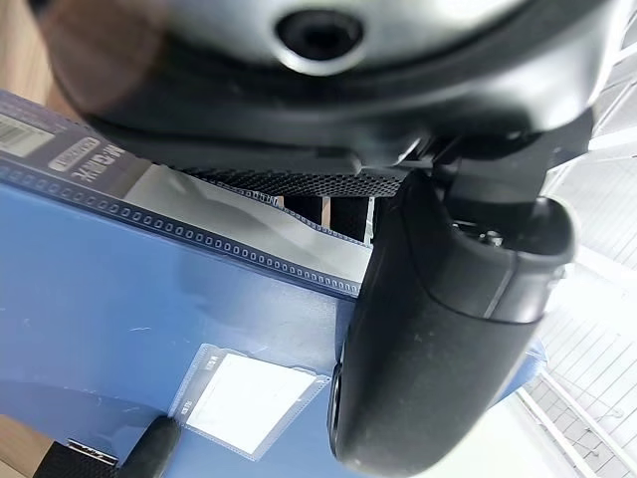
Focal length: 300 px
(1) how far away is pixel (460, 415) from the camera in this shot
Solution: 3 in.
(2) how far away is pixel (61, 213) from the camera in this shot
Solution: 3 in.
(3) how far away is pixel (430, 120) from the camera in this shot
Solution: 2 in.
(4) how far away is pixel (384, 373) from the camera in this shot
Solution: 3 in.
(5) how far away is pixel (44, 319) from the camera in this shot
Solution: 4 in.
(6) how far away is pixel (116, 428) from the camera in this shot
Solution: 5 in.
